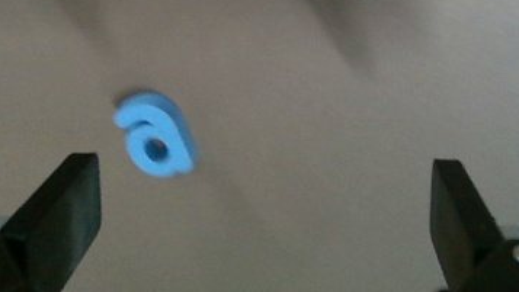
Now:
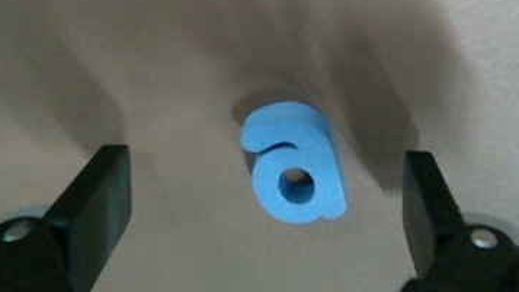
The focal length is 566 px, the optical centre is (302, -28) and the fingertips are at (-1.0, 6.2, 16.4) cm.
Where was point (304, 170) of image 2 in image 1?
[160, 140]
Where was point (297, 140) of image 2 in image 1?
[152, 119]
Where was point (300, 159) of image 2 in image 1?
[155, 132]
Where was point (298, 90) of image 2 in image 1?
[153, 85]
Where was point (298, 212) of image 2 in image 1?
[159, 168]
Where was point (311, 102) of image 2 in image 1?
[162, 92]
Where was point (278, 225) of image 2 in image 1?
[146, 176]
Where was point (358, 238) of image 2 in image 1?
[205, 188]
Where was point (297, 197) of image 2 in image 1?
[157, 157]
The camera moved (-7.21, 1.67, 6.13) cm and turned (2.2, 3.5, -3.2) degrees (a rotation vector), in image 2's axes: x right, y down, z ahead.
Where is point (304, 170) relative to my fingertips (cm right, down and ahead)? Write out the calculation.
In image 1: (160, 140)
Lens distortion: small
Corrected for the turn = (160, 140) rotated by (-2.2, -3.5, 3.2) degrees = (111, 158)
Disparity in x = 111 - 304 = -193 px
Pixels from centre = 111 - 302 = -191 px
Depth = (focal length × move right - pixels from centre × move ahead) / disparity = (566 × (-7.21) - (-191) × 6.13) / (-193) = (-4080.86 - (-1170.83)) / (-193) = -2910.03 / (-193) = 15.1 cm
Right of the camera = (x - centre x) × depth / focal length = (304 - 302) × 15.1 / 566 = 0.1 cm
Down from the camera = (y - centre y) × depth / focal length = (170 - (-28)) × 15.1 / 566 = 5.3 cm
Offset = (right, down, depth) - fingertips = (0.1, 5.3, 15.1) - (-1.0, 6.2, 16.4) = (1.1, -0.9, -1.3) cm
Would closing now pinch that exact spot? maybe
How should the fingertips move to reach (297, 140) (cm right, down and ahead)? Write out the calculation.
In image 1: (152, 119)
Lens distortion: small
Corrected for the turn = (152, 119) rotated by (-2.2, -3.5, 3.2) degrees = (104, 136)
Disparity in x = 104 - 297 = -193 px
Pixels from centre = 104 - 302 = -198 px
Depth = (focal length × move right - pixels from centre × move ahead) / disparity = (566 × (-7.21) - (-198) × 6.13) / (-193) = (-4080.86 - (-1213.74)) / (-193) = -2867.12 / (-193) = 14.9 cm
Right of the camera = (x - centre x) × depth / focal length = (297 - 302) × 14.9 / 566 = -0.1 cm
Down from the camera = (y - centre y) × depth / focal length = (140 - (-28)) × 14.9 / 566 = 4.4 cm
Offset = (right, down, depth) - fingertips = (-0.1, 4.4, 14.9) - (-1.0, 6.2, 16.4) = (0.9, -1.8, -1.5) cm
Would closing now pinch that exact spot? no
